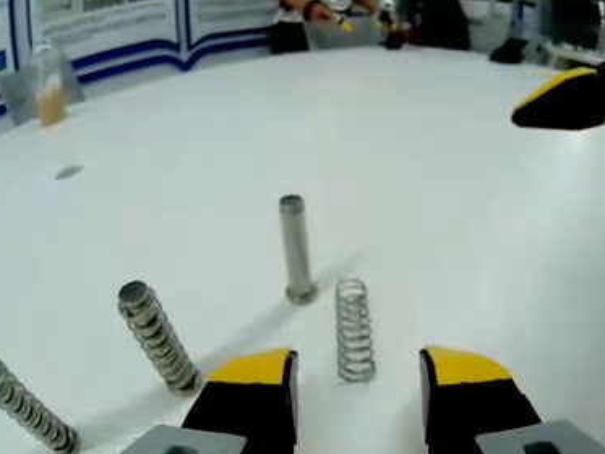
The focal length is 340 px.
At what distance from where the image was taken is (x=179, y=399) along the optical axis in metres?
0.133

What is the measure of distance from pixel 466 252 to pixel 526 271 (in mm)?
42

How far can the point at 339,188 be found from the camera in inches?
10.98

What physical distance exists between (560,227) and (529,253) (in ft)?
0.167

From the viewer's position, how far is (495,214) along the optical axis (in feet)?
0.754

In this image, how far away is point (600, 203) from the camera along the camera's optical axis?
0.225 meters

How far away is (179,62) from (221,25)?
0.395 metres

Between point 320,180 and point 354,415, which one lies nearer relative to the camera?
point 354,415

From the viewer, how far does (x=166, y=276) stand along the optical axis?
0.201 meters

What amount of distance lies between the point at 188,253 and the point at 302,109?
33.9cm

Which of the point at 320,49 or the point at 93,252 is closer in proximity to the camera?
the point at 93,252

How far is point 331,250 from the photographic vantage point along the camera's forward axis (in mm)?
214

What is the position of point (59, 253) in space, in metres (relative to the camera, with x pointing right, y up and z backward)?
(-0.193, -0.027, -0.221)

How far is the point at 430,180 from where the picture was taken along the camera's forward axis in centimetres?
28.2

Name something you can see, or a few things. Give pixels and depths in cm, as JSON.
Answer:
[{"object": "bare pin", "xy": [297, 250], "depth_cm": 16.2}]

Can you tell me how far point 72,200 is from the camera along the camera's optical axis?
293 mm

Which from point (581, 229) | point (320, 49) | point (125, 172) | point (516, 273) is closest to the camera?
point (516, 273)

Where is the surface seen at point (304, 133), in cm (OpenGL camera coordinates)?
(0.1, 10.9, -39.4)
